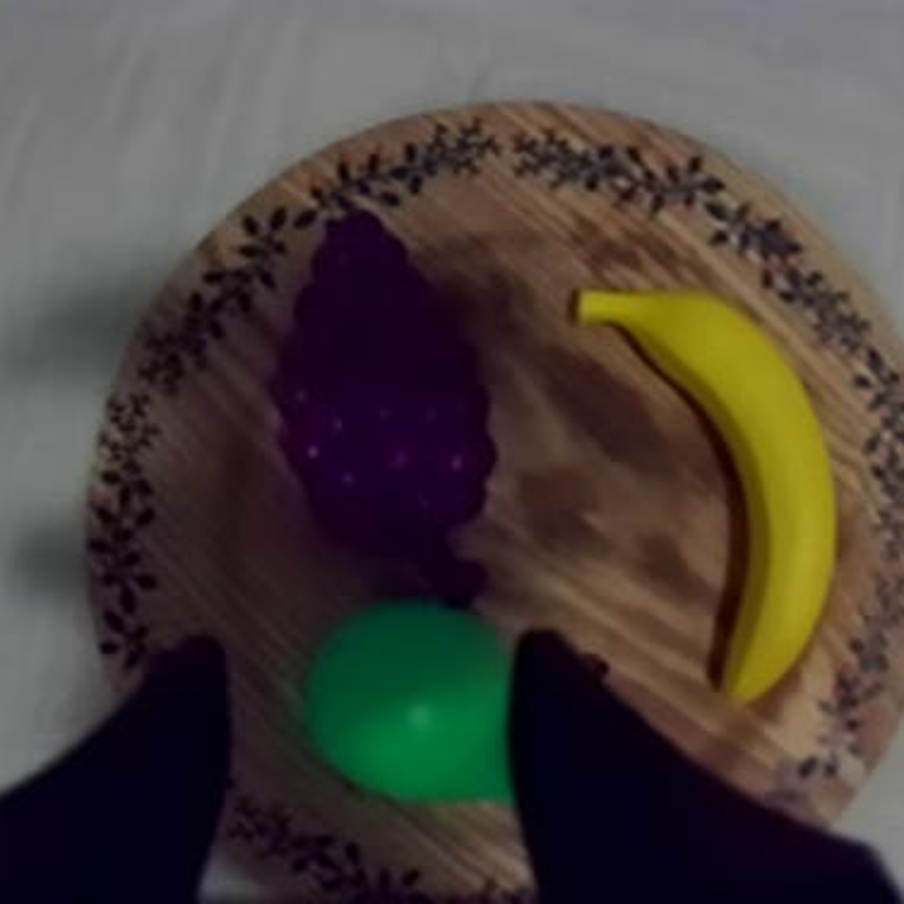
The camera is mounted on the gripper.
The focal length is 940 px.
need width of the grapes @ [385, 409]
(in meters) about 0.06m
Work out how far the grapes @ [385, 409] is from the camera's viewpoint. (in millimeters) about 268mm
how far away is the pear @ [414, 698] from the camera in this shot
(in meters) about 0.26m
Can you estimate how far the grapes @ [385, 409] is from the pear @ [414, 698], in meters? about 0.08m
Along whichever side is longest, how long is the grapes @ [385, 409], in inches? about 5in
